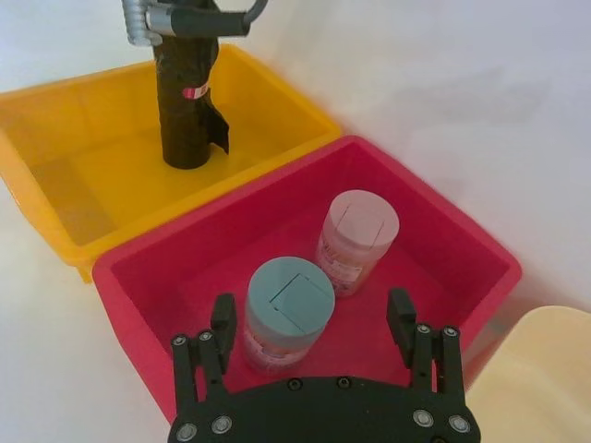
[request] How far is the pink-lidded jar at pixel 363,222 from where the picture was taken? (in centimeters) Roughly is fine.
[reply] 24 cm
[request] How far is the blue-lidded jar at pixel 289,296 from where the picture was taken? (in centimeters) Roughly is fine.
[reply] 20 cm
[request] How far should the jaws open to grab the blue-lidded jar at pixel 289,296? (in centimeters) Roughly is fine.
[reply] 5 cm
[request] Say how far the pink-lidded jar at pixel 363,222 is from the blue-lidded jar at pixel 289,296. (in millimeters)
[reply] 77 mm
